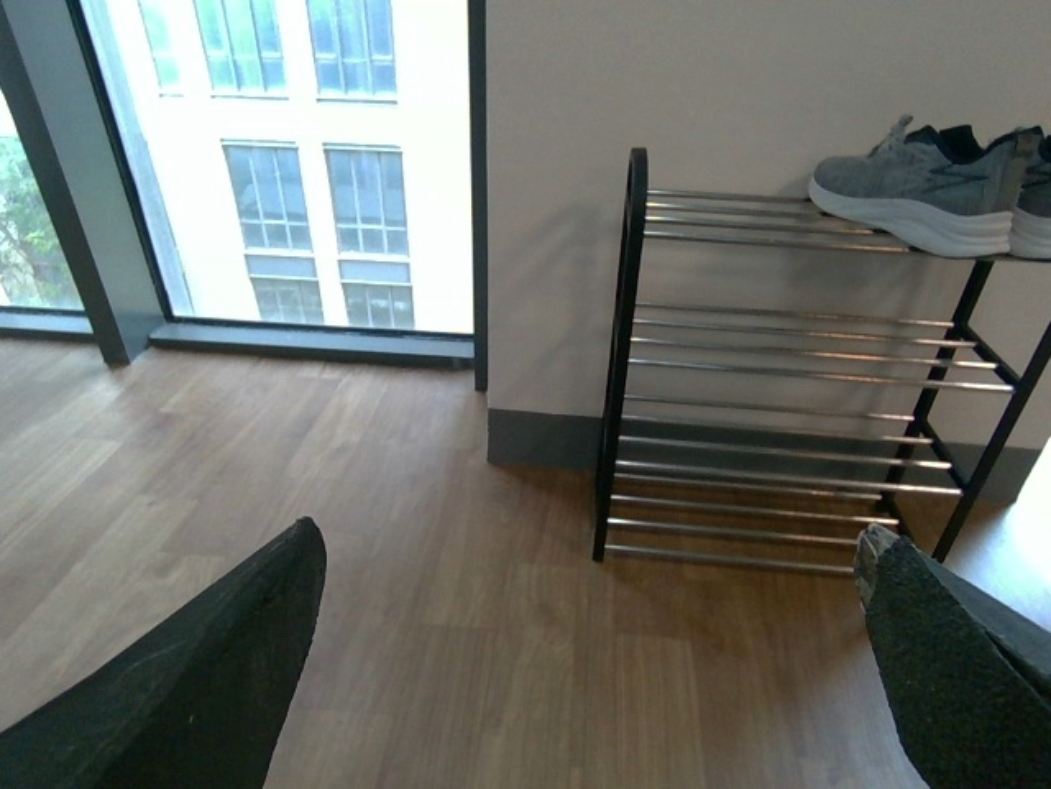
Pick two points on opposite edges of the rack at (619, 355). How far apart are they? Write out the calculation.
True size ≈ 49.6 cm
Edges: (610, 353), (1028, 396)
Apparent size = √((1028 - 610)² + (396 - 353)²) = 420 px
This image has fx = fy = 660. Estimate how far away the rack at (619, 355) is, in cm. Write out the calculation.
Depth = focal length × true size / apparent size = 660 × 49.6 / 420 = 77.9 cm
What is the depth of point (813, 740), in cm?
68.6
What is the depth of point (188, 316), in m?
1.661
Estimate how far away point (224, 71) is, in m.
1.367
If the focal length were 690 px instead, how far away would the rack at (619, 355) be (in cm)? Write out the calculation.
Depth = focal length × true size / apparent size = 690 × 49.6 / 420 = 81.5 cm
